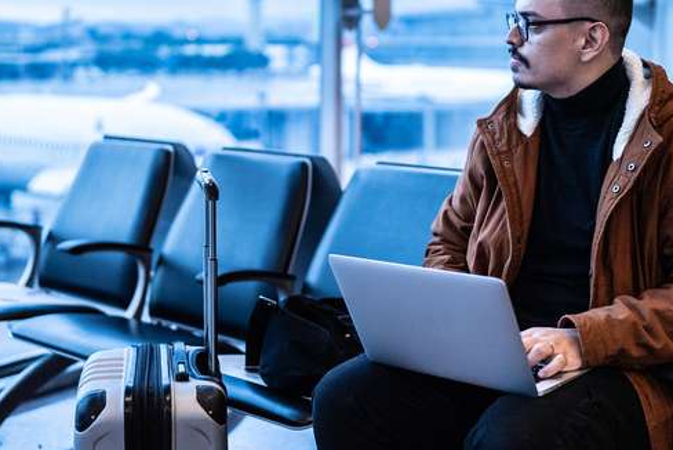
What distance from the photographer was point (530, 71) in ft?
6.71

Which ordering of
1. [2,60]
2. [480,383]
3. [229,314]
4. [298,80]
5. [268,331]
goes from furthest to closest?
[298,80] > [2,60] > [229,314] > [268,331] > [480,383]

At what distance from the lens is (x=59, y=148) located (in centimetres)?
365

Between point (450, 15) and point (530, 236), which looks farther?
point (450, 15)

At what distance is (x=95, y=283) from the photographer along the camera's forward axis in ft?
10.5

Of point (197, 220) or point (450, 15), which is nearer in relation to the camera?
point (197, 220)

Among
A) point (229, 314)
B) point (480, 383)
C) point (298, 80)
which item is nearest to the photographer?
point (480, 383)

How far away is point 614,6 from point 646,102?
0.73 feet

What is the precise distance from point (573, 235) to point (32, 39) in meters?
2.16

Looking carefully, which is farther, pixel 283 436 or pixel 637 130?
pixel 283 436

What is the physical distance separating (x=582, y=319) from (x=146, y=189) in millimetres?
1726

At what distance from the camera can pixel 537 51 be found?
2.03 metres

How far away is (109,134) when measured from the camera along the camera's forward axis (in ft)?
11.5

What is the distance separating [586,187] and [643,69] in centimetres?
25

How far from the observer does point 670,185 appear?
187cm

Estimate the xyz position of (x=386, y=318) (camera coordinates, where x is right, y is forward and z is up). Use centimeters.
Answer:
(9, 187, -17)

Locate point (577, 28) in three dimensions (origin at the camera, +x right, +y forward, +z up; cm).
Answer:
(47, 201, 38)

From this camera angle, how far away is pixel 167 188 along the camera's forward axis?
10.4ft

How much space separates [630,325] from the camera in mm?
1783

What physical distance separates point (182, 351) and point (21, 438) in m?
1.18

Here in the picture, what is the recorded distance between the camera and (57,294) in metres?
3.27

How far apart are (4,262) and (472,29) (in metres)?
2.47

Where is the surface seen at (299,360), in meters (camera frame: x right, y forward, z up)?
(-0.08, 2.24, -0.29)
